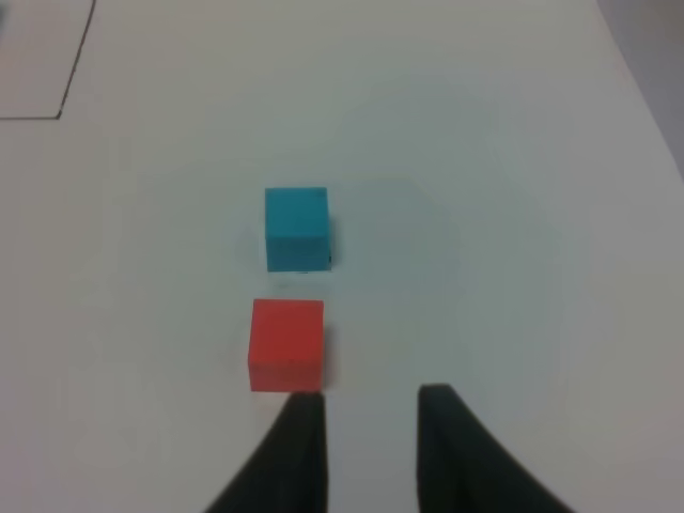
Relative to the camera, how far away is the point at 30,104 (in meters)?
0.505

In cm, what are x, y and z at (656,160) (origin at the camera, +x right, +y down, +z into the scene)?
(24.9, -7.7, 52.4)

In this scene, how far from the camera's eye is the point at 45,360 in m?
0.377

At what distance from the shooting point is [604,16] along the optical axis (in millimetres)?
644

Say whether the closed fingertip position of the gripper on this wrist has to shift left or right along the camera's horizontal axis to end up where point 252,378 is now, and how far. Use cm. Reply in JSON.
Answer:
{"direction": "left", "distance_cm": 5.3}

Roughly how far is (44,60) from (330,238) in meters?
0.292

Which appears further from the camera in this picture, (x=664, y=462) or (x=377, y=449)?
(x=377, y=449)

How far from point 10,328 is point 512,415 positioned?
11.73 inches

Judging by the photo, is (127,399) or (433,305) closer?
(127,399)

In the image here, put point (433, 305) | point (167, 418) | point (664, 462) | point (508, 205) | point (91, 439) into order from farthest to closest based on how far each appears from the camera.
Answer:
point (508, 205) → point (433, 305) → point (91, 439) → point (167, 418) → point (664, 462)

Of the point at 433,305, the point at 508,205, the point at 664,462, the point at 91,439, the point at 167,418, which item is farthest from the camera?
the point at 508,205

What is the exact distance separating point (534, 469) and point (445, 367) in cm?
7.5

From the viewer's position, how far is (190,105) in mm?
519

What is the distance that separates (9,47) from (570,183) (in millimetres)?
467

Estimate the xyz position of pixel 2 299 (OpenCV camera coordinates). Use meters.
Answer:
(-0.207, 0.026, 0.398)

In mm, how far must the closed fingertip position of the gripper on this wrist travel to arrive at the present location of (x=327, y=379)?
267

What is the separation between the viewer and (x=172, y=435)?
0.366 feet

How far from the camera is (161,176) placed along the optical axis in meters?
0.471

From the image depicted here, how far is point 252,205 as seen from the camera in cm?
46.1

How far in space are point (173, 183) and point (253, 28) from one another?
0.655 feet

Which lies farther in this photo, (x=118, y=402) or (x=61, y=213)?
(x=61, y=213)

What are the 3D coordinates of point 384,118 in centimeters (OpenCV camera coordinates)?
(3.2, -11.3, 53.0)

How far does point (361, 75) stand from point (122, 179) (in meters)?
0.221

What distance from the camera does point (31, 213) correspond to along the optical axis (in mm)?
441

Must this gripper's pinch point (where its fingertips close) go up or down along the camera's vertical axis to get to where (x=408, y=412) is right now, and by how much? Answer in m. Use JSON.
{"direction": "down", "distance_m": 0.059}

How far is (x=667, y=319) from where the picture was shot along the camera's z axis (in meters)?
0.430

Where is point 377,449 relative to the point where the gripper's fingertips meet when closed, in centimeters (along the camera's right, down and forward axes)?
(1.6, 7.6, 23.9)
